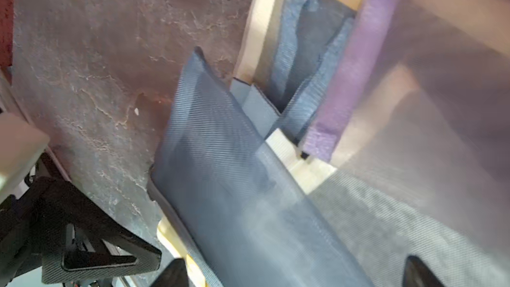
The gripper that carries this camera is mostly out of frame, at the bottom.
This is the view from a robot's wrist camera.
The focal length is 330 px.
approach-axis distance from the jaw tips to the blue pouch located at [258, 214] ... 60 mm.
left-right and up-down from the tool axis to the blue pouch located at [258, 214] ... 17 mm left, 36 mm down.
